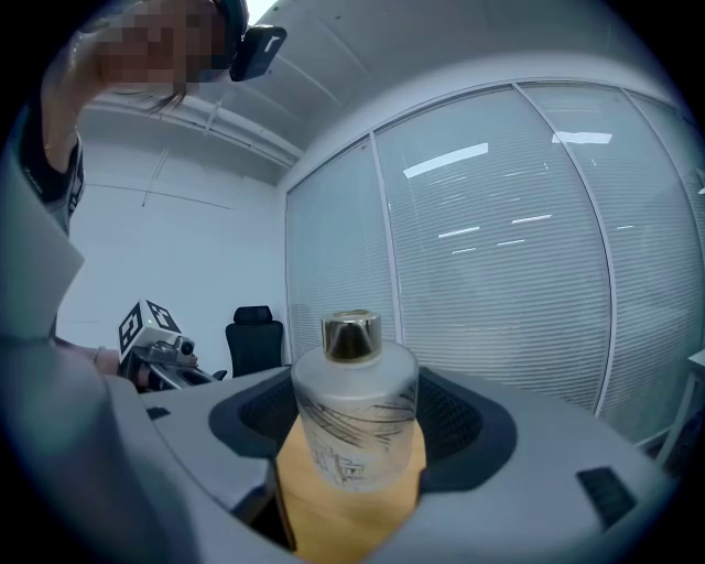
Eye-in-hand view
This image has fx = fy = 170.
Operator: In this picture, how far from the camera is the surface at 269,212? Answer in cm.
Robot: 170.5 centimeters
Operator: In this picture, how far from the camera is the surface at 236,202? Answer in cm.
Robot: 141.8 centimeters
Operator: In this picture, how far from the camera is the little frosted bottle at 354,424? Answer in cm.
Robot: 5.8 centimeters
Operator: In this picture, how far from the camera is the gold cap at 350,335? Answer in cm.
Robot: 6.9 centimeters
